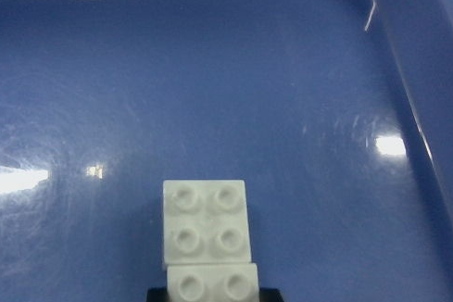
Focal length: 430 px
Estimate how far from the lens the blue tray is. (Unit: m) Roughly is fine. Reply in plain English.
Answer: The depth is 0.20 metres.
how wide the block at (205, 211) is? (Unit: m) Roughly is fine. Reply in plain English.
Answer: My estimate is 0.03 metres.
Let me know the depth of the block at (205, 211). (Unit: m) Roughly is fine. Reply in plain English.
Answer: The depth is 0.16 metres.
